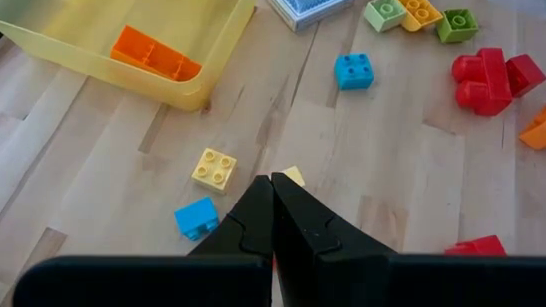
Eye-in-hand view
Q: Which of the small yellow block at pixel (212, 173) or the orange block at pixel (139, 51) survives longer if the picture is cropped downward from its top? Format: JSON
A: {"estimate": "the small yellow block"}
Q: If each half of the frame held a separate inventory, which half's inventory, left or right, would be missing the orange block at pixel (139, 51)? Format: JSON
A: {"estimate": "right"}
